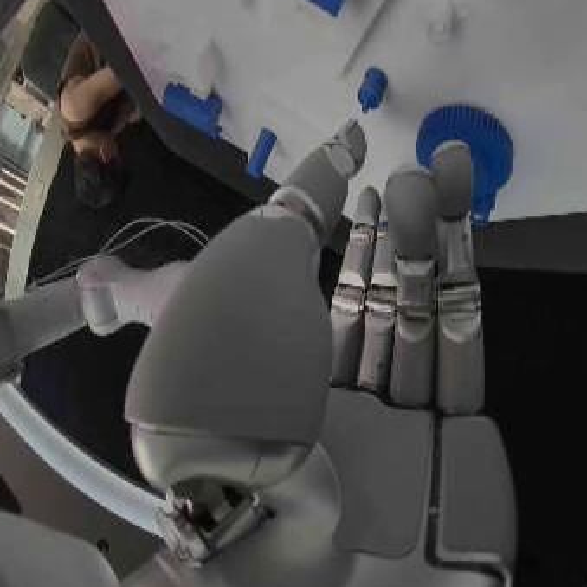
Operator: Verify: the point at (129, 56) has smaller depth from the camera than the point at (283, 92). True or false?
Robot: False
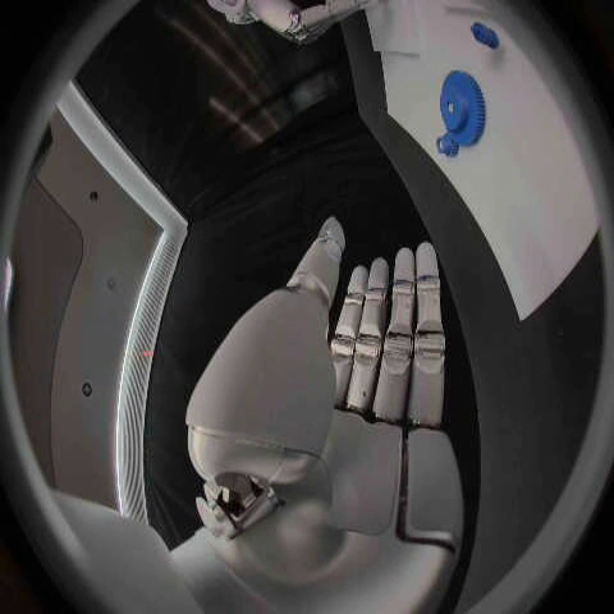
Operator: Verify: the point at (365, 132) has smaller depth from the camera than the point at (376, 179). True or false?
Robot: False
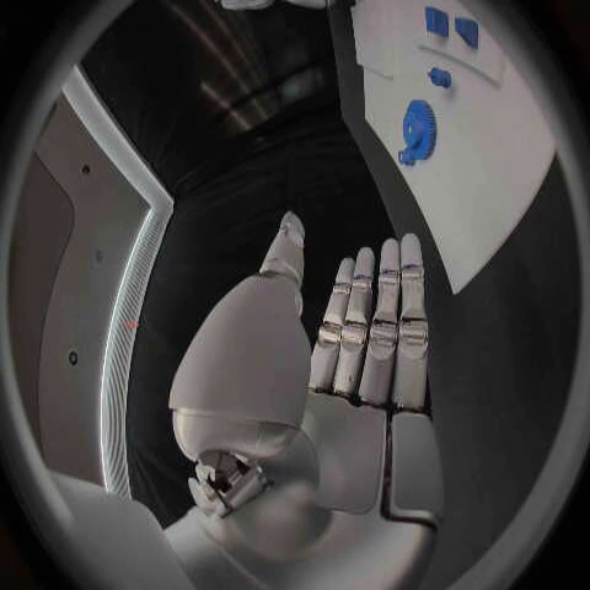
Operator: Verify: the point at (332, 221) has smaller depth from the camera than the point at (186, 228). True or false?
Robot: True
